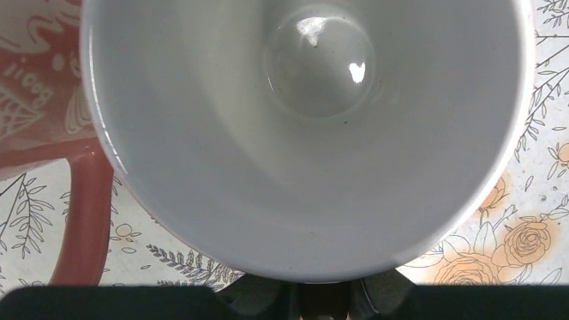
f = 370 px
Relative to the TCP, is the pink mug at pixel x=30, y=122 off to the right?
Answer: Nope
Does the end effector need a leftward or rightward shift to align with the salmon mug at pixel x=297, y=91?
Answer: Left
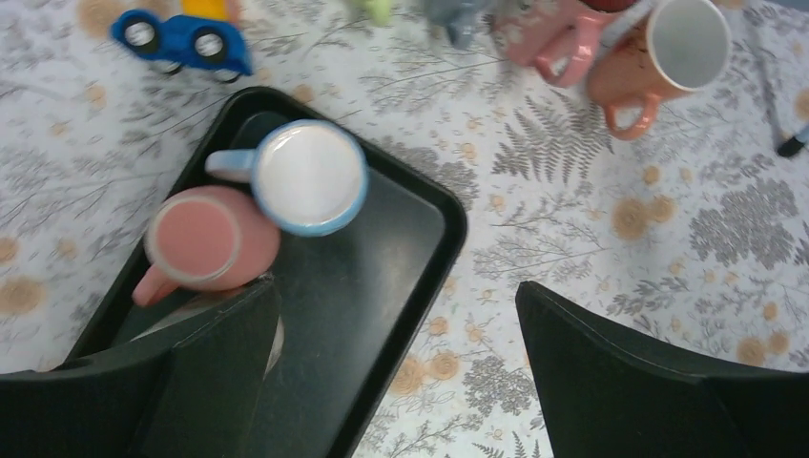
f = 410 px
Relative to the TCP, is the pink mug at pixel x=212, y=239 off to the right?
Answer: Nope
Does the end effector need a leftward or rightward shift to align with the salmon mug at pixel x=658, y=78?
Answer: Right
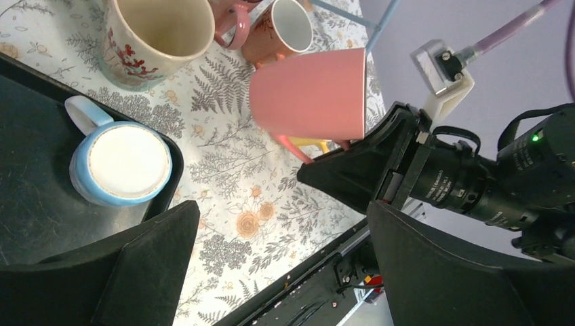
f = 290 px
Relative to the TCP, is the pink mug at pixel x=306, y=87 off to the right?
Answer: Yep
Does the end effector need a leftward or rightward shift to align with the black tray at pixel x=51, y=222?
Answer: Left
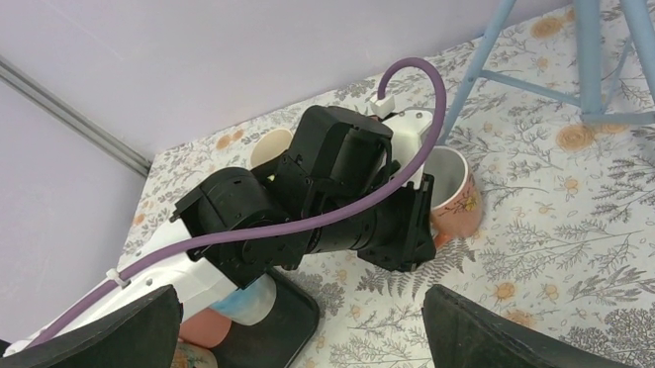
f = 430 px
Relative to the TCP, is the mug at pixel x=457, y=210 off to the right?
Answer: Yep
